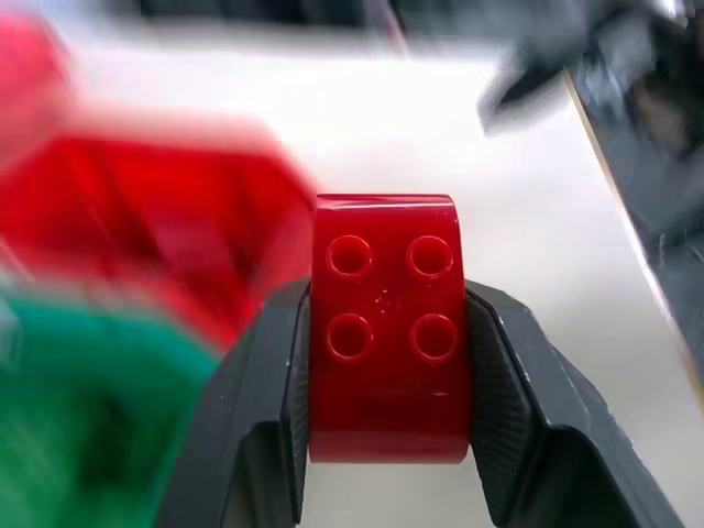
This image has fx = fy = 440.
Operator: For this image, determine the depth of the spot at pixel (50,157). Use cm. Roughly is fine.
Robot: That's 25 centimeters.
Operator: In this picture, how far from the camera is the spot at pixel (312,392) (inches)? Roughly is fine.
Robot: I'd say 3 inches.
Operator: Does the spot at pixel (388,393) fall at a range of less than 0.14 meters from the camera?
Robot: yes
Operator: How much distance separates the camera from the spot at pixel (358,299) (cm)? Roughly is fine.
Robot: 8 centimeters.
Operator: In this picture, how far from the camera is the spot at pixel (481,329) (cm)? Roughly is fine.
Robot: It's roughly 7 centimeters from the lens.
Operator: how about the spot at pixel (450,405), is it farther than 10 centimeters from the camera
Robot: no
